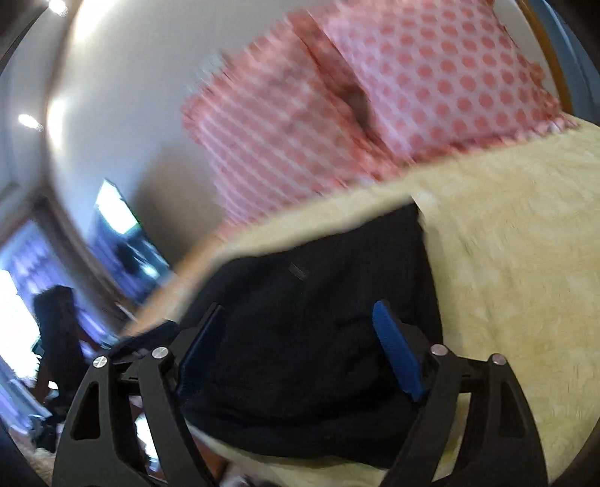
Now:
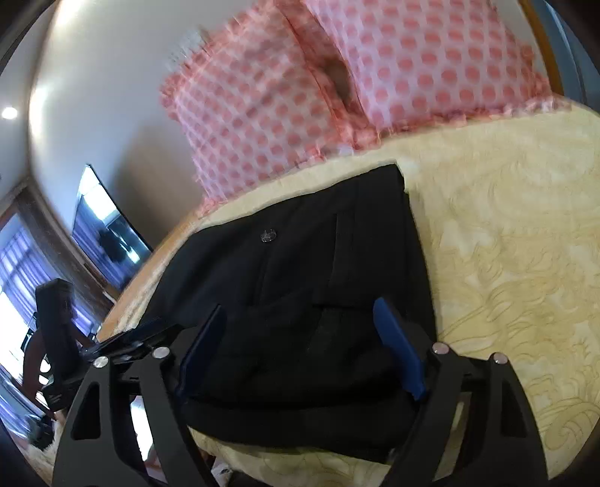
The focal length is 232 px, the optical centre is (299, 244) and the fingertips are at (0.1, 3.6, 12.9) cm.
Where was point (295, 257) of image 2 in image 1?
[324, 292]
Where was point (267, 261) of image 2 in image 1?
[298, 294]
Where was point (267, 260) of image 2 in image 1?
[299, 294]
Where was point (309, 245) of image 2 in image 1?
[337, 281]
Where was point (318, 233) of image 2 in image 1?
[345, 270]
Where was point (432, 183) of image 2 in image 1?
[448, 218]
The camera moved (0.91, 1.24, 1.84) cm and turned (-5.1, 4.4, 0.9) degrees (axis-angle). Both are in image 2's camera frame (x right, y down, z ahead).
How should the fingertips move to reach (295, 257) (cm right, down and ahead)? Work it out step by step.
Match in image 1: (324, 292)
Lens distortion: small
With the camera's turn undone = (324, 292) rotated by (5.1, -4.4, -0.9) degrees = (306, 270)
Shift in y = 270 − 257 = 13 px
Pixels from centre = 270 − 244 = 26 px
Depth = (focal length × move down − pixels from centre × move ahead) / shift = (232 × 1.24 − 26 × 1.84) / 13 = (287.68 − 47.84) / 13 = 239.84 / 13 = 18.4 cm
Right of the camera = (x − centre x) × depth / focal length = (295 − 299) × 18.4 / 232 = -0.3 cm
Down from the camera = (y − centre y) × depth / focal length = (257 − 244) × 18.4 / 232 = 1.0 cm
Offset = (right, down, depth) − fingertips = (-0.3, 1.0, 18.4) − (0.1, 3.6, 12.9) = (-0.4, -2.6, 5.5) cm
Between the fingers? no
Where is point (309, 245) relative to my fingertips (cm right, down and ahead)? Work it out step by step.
Match in image 1: (337, 281)
Lens distortion: too large to triangulate
Depth by eye ≈ 17.7 cm
Right of the camera = (x − centre x) × depth / focal length = (309 − 299) × 17.7 / 232 = 0.8 cm
Down from the camera = (y − centre y) × depth / focal length = (245 − 244) × 17.7 / 232 = 0.1 cm
Offset = (right, down, depth) − fingertips = (0.8, 0.1, 17.7) − (0.1, 3.6, 12.9) = (0.7, -3.5, 4.8) cm
Between the fingers? no
